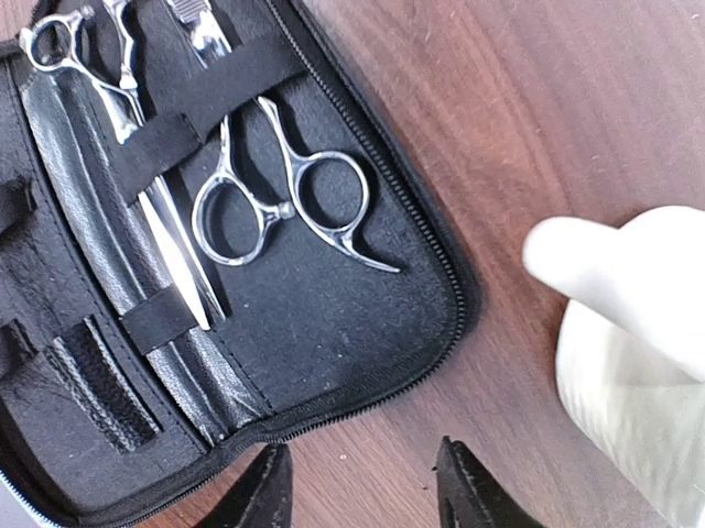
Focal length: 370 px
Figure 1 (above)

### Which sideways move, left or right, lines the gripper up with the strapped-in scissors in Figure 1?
Left.

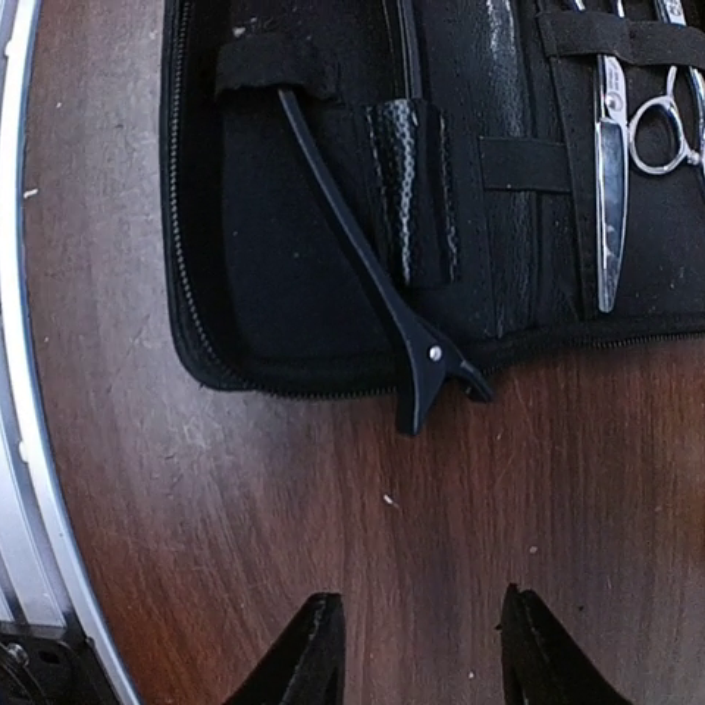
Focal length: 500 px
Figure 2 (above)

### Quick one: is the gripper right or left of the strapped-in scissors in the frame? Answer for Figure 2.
Left.

